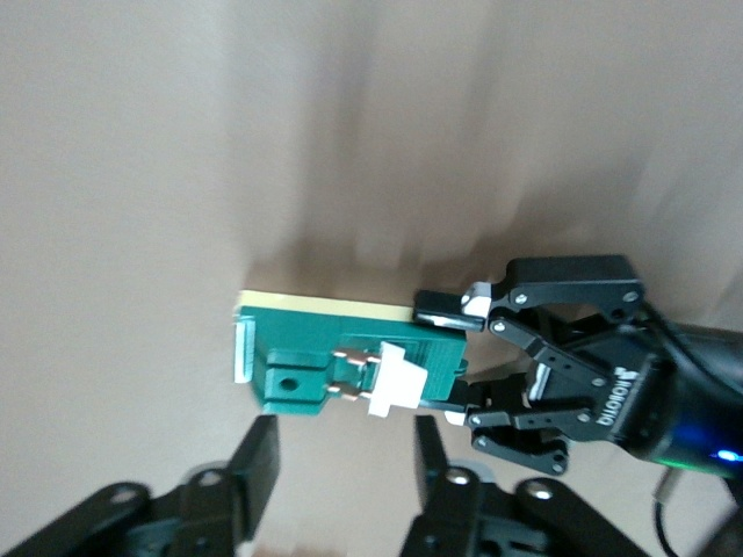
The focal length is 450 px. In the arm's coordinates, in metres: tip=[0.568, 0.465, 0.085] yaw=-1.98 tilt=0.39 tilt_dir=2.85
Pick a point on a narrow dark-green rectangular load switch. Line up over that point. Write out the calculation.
Narrow dark-green rectangular load switch: pixel (305, 351)
Going straight down, the gripper lands at: (343, 344)
Gap right in the picture ≈ -0.017 m
Gap up in the picture ≈ 0.005 m
Picture right, in the arm's axes = (cos(yaw), sin(yaw)) = (cos(-1.98), sin(-1.98)) = (-0.398, -0.917)
Picture up, in the arm's axes = (-sin(yaw), cos(yaw)) = (0.917, -0.398)
Move = gap right · picture right + gap up · picture up = -0.017 · (-0.398, -0.917) + 0.005 · (0.917, -0.398) = (0.011, 0.014) m
Target = tip + move = (0.568, 0.465) + (0.011, 0.014) = (0.579, 0.479) m
Distance to move = √(0.011² + 0.014²) = 0.018 m
Lined up already (within 0.02 m)? 0.018 < 0.02, so yes
